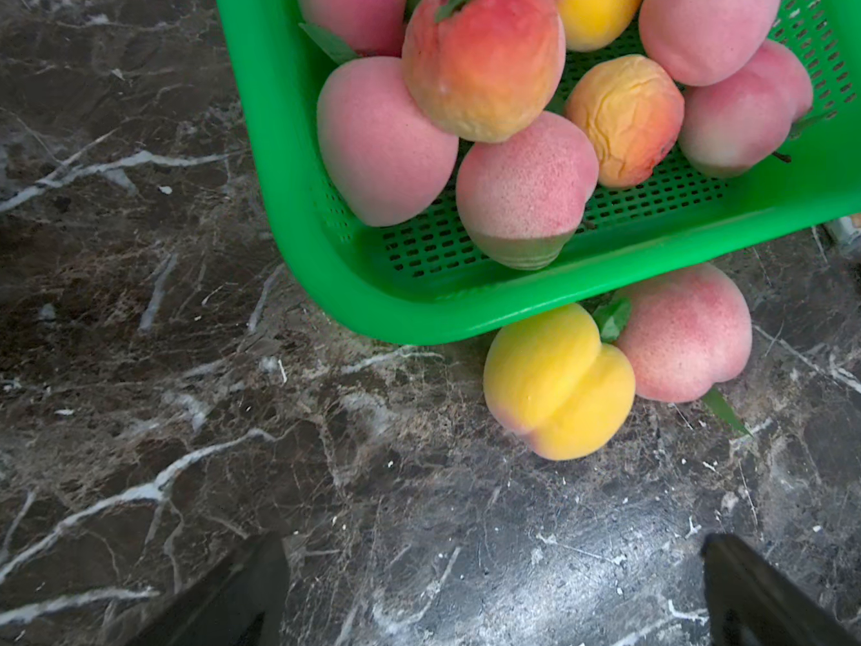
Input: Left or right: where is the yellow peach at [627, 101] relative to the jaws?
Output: Compared with the jaws, the yellow peach at [627, 101] is off to the right.
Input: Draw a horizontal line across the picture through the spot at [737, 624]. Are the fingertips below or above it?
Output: The fingertips appear above the spot at [737, 624] in the picture.
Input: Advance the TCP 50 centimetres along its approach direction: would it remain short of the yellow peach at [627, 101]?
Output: nope
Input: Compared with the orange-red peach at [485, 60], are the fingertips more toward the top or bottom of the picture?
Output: The fingertips are nearer the bottom of the picture than the orange-red peach at [485, 60].
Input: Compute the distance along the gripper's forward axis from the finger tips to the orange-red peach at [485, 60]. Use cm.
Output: The gripper's remaining advance to be level with the orange-red peach at [485, 60] is 12.5 centimetres.
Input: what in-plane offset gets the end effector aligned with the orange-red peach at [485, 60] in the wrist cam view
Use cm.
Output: Aiming the tool tip at the orange-red peach at [485, 60] without moving forward requires 0.2 centimetres to the left and 9.2 centimetres up.
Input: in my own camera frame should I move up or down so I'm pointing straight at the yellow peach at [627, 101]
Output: In this camera frame, the fingers aim at the yellow peach at [627, 101] once they move up.
